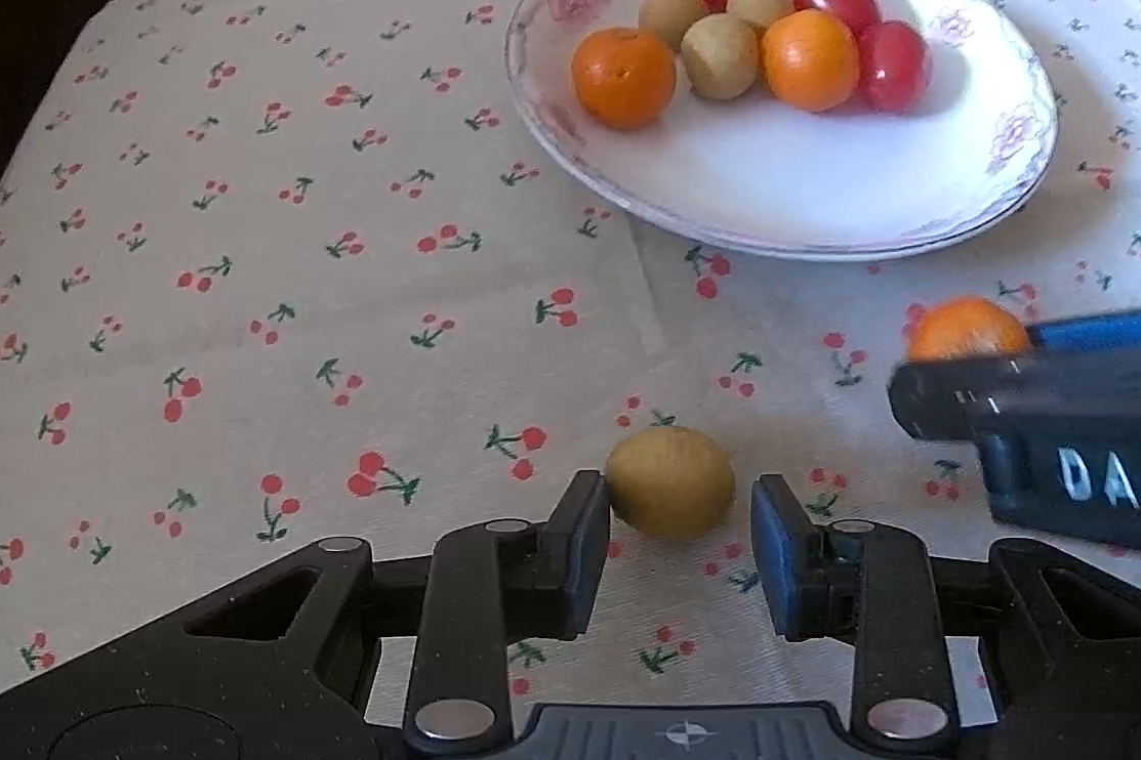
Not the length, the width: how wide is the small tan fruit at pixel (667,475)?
Around 2.8 centimeters.
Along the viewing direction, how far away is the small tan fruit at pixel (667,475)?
Around 15.6 centimeters.
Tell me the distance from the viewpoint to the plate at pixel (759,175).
Around 24.5 centimeters.
